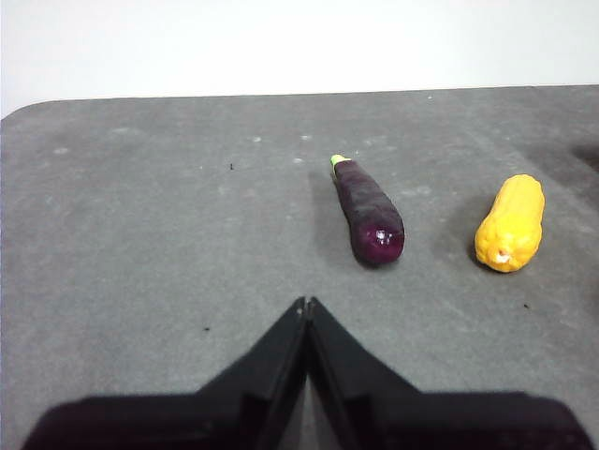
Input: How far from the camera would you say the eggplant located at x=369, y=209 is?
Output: 33.2 centimeters.
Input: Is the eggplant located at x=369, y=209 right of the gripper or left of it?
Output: Right.
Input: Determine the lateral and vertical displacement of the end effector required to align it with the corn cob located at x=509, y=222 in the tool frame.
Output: Right: 14.9 centimeters, down: 3.6 centimeters.
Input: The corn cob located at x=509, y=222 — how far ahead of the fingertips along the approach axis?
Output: 18.0 centimeters.
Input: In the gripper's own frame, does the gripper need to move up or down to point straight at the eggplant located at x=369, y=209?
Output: Down.
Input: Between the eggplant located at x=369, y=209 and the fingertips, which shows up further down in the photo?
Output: The fingertips.
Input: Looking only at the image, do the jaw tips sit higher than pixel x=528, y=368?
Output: Yes.
